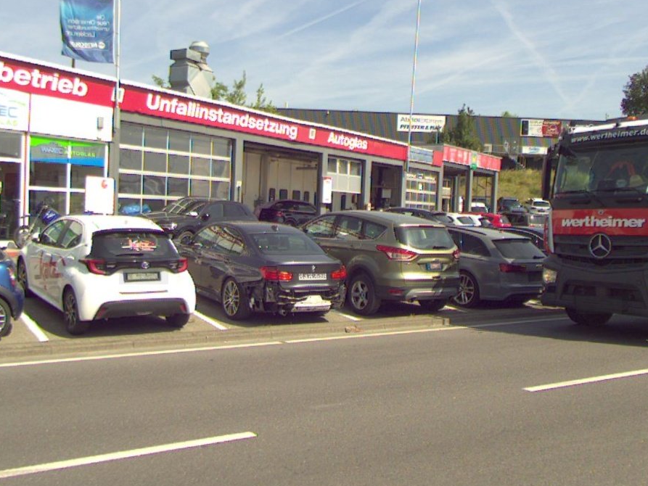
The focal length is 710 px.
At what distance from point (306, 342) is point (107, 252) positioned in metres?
2.91

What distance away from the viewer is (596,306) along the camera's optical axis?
12503 mm

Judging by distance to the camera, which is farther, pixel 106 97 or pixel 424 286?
pixel 106 97

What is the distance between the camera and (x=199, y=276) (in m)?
10.1

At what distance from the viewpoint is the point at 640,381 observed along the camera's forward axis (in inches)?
289

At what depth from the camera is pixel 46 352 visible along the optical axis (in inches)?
323

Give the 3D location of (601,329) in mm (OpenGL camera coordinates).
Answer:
(4102, -1241, -10969)

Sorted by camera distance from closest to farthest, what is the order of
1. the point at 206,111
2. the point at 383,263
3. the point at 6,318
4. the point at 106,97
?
the point at 6,318 < the point at 383,263 < the point at 106,97 < the point at 206,111

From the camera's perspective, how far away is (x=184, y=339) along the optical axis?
30.1 feet

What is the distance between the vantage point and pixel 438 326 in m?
11.1

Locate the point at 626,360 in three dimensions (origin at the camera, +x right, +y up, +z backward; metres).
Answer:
(3.47, -1.30, -8.52)

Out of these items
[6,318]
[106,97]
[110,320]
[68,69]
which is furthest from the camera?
[106,97]

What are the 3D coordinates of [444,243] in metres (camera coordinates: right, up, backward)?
(2.06, -0.01, -12.56)

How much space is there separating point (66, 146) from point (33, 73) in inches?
79.7

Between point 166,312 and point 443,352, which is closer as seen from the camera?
point 443,352

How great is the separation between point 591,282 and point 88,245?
775cm

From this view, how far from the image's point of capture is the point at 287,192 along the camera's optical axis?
37.6 metres

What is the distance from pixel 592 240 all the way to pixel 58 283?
8143 millimetres

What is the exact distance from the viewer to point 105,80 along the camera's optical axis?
64.1 feet

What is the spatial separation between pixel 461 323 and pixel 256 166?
2515 centimetres

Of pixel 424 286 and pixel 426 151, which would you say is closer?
pixel 424 286

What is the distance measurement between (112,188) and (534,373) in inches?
598

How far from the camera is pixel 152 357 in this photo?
26.4 ft
